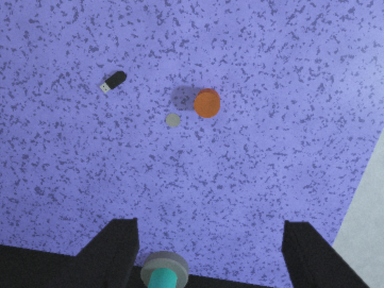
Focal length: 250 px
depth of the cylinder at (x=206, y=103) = 346 mm
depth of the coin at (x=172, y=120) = 385 mm
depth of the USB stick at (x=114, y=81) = 361 mm
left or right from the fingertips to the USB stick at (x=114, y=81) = left
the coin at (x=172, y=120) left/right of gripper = left
